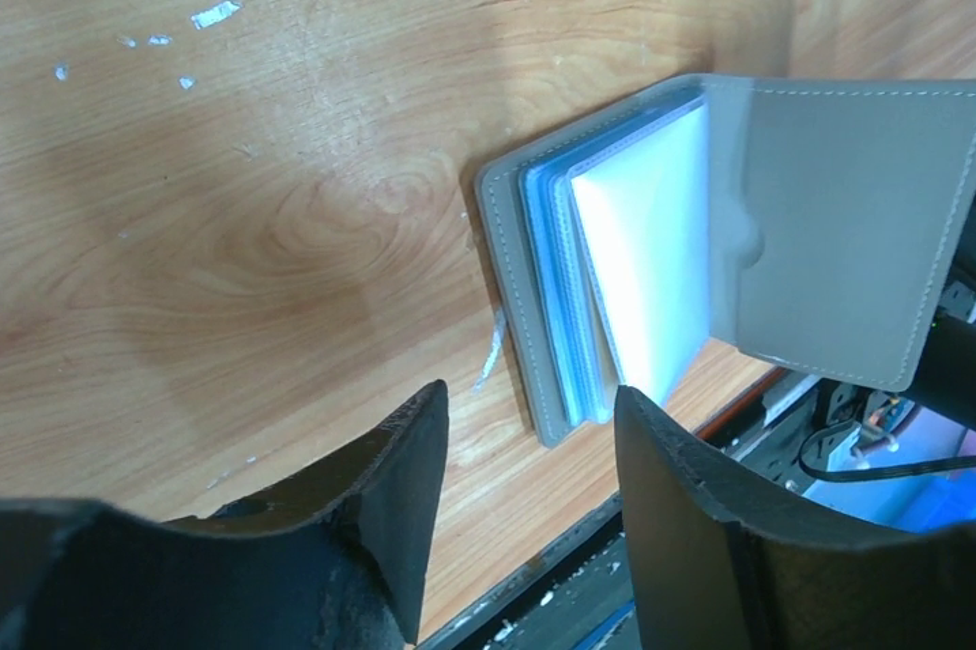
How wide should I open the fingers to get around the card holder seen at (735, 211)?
13.0 cm.
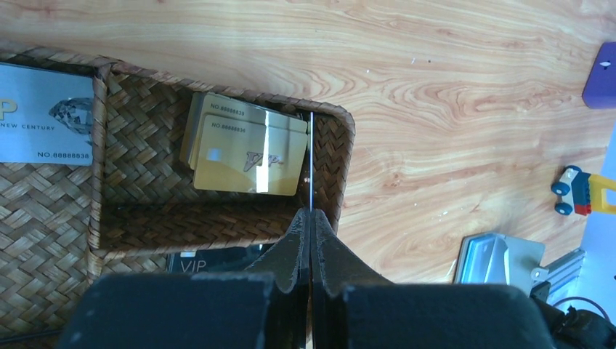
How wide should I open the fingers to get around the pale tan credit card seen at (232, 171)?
5.3 cm.
